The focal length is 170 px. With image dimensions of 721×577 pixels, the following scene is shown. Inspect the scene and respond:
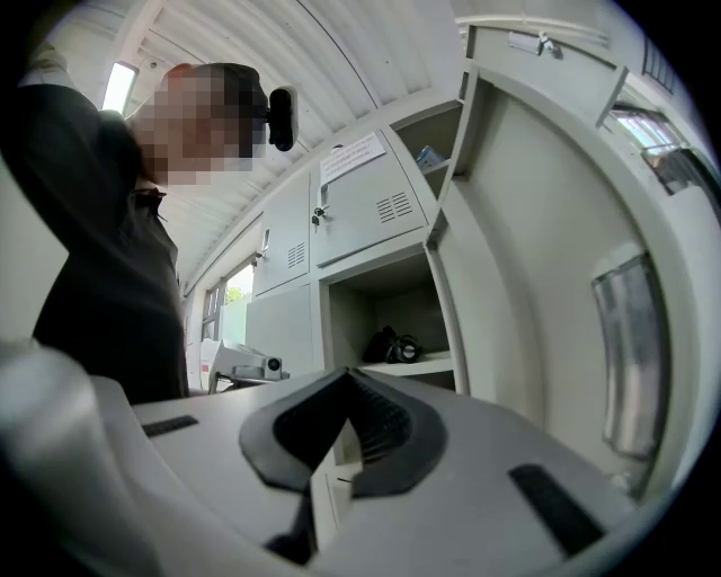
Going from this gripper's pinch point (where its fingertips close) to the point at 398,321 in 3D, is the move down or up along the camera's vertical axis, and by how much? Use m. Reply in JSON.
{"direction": "down", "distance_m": 0.090}

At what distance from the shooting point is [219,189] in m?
1.368

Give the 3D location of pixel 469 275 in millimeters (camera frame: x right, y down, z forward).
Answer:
(131, -13, 181)

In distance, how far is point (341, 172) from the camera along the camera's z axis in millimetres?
444

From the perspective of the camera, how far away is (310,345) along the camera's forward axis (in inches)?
14.31

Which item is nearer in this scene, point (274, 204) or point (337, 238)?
point (337, 238)

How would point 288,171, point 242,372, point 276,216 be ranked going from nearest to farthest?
point 242,372
point 276,216
point 288,171

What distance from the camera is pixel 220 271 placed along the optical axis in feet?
7.818

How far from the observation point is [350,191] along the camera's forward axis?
1.344 ft

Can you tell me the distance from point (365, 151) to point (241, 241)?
6.854ft

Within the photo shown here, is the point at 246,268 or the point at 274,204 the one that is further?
the point at 246,268

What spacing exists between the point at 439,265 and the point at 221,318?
10.276 feet

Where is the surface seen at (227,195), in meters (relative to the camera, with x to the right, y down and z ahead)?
(-1.443, -1.003, 1.463)

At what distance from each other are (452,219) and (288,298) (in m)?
0.397

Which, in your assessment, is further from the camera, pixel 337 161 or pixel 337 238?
pixel 337 161

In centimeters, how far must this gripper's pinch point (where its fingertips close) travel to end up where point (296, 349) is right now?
31.9

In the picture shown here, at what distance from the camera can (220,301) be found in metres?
2.455

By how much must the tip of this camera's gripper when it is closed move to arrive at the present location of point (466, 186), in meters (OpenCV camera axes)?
(0.117, -0.155, 0.034)

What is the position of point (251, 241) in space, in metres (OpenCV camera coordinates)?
(-1.352, -0.571, 1.923)

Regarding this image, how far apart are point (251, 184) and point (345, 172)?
1.644 metres

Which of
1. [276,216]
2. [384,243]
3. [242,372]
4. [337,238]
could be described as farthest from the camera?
[276,216]

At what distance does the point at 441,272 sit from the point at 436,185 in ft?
0.976

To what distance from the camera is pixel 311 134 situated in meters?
1.139

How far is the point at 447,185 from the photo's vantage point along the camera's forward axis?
6.41 inches

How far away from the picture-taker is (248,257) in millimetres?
2205

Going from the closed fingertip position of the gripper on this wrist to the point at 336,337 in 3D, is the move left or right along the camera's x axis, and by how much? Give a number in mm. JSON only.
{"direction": "left", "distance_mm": 48}

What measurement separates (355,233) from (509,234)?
300 mm
